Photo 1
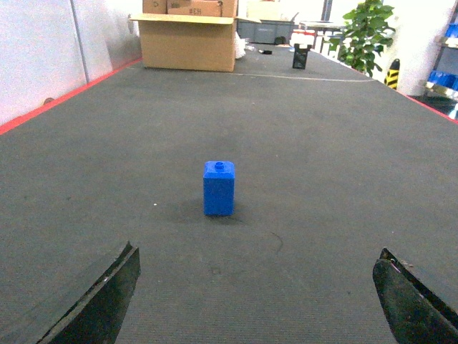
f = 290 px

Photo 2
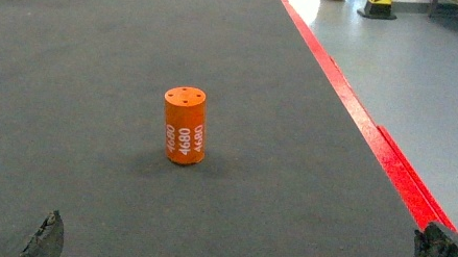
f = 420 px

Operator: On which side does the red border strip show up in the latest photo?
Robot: Right
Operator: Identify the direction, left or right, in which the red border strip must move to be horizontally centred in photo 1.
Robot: Right
